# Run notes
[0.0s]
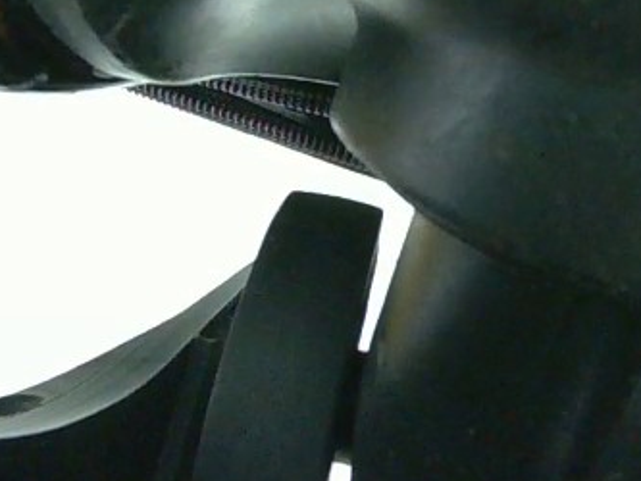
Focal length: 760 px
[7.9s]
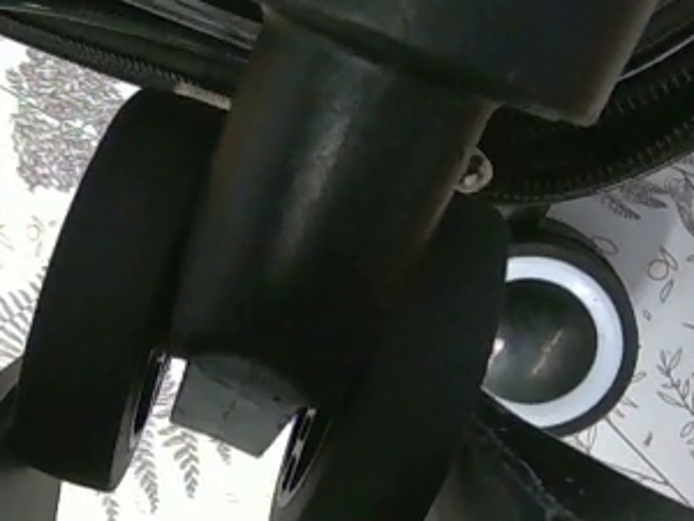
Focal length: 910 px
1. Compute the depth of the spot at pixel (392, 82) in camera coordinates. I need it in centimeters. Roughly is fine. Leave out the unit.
8
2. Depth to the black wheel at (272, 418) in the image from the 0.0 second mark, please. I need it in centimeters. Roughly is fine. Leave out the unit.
8
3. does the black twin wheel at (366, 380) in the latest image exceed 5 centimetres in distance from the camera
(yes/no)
yes
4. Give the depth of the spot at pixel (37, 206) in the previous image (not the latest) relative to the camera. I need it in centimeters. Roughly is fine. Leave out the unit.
34
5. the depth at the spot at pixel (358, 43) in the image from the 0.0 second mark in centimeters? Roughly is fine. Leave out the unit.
7
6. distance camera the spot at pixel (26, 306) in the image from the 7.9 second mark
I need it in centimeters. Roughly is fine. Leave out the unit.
34
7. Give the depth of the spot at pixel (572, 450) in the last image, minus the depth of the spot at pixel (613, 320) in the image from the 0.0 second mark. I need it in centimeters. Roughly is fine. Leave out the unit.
3
